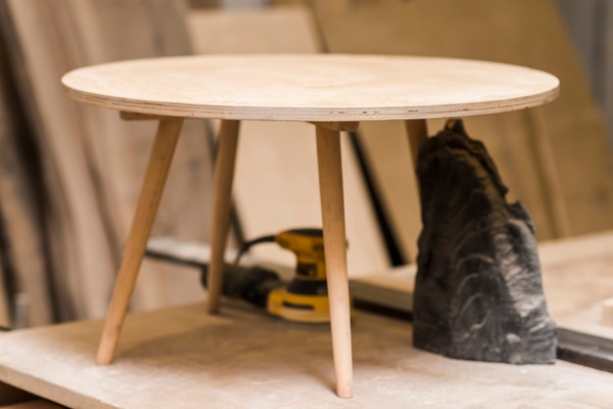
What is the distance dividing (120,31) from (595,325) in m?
2.15

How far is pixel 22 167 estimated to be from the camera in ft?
15.4

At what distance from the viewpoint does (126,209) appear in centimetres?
477

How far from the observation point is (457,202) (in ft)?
9.48

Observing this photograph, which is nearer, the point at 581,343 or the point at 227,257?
the point at 581,343

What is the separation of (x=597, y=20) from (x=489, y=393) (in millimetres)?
3862

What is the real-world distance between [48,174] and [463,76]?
2163 millimetres

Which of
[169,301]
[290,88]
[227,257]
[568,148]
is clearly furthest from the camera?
[568,148]

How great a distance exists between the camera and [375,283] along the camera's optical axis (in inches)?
144

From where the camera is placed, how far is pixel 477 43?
227 inches

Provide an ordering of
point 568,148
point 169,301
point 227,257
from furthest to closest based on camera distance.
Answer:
point 568,148, point 169,301, point 227,257

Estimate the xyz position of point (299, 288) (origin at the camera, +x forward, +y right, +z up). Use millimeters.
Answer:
(3338, -16, -179)

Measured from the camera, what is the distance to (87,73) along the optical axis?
288cm

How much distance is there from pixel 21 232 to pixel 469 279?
2.11m

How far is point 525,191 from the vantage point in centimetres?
577

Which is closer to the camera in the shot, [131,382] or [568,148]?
[131,382]

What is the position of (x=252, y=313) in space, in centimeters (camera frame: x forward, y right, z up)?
(347, -12, -24)

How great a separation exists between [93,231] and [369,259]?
101cm

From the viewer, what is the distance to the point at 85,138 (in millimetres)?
4732

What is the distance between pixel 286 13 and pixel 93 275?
126 cm

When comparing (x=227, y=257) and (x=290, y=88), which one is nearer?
(x=290, y=88)

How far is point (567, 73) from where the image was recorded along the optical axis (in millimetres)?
6010

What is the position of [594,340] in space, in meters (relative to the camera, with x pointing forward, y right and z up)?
(3.00, 0.55, -0.26)
